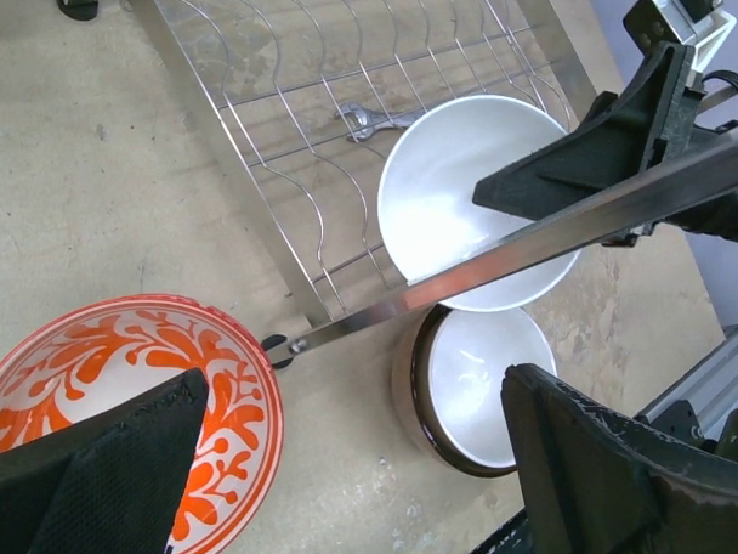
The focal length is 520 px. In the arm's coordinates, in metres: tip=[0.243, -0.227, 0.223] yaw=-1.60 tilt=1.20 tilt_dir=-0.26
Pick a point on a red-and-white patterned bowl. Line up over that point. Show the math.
Red-and-white patterned bowl: at (120, 345)
Spot straight below the gripper: (251, 403)
Error right in the image ≈ -0.056 m
Error up in the image ≈ 0.023 m
Image right, in the arm's axes = (cos(yaw), sin(yaw)) = (cos(-1.60), sin(-1.60)) = (-0.029, -1.000)
Image up, in the arm's axes = (-sin(yaw), cos(yaw)) = (1.000, -0.029)
Move = error right × image right + error up × image up = -0.056 × (-0.029, -1.000) + 0.023 × (1.000, -0.029) = (0.025, 0.055) m
Target = tip + move = (0.243, -0.227) + (0.025, 0.055) = (0.268, -0.172) m
Length of the move = √(0.025² + 0.055²) = 0.060 m
Lined up already (within 0.02 m)? 0.060 ≥ 0.02, so no
